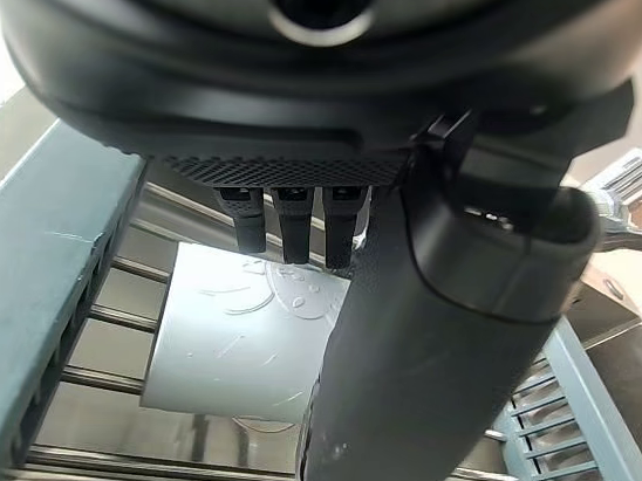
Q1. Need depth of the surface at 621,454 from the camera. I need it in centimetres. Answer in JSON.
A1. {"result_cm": 22}

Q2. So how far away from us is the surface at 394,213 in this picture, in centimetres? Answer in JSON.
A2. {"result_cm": 7}

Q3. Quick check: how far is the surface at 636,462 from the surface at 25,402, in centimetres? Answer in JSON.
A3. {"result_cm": 33}

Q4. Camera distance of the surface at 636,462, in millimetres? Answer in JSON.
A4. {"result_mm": 223}

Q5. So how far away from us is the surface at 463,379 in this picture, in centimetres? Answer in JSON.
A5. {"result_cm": 7}

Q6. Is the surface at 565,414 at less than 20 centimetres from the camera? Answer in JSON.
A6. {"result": false}

